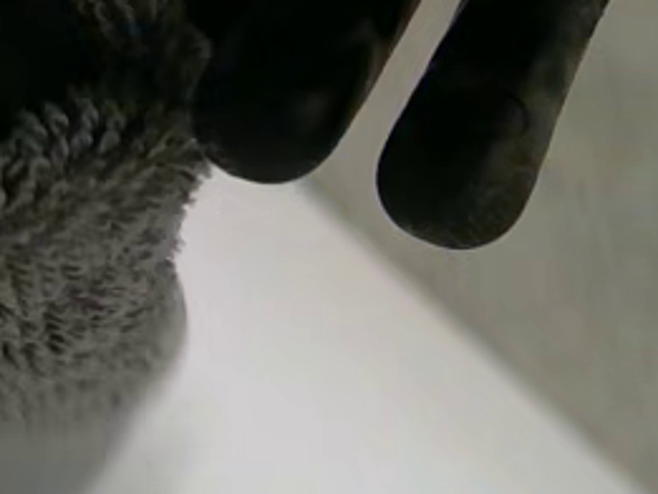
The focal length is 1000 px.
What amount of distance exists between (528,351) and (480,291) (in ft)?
0.160

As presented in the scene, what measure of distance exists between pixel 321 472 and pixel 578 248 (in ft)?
1.145

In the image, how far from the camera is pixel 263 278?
0.437 metres

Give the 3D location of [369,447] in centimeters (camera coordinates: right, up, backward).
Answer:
(1.4, -7.4, -37.7)

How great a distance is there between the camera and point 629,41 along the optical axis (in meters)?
0.603

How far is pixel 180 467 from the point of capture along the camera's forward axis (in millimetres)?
272

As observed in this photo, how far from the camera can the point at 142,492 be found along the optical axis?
24.9 centimetres

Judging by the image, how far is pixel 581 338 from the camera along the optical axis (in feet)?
2.144

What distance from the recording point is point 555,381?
0.662 metres

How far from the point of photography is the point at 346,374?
16.55 inches

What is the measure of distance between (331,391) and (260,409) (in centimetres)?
6.1

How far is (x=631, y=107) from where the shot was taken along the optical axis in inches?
24.14

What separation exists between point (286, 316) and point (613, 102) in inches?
11.29

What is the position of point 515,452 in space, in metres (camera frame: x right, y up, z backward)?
(0.087, -0.099, -0.502)

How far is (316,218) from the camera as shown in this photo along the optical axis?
0.580 meters

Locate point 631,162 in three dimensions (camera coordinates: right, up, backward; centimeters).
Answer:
(17.2, 4.9, -62.2)
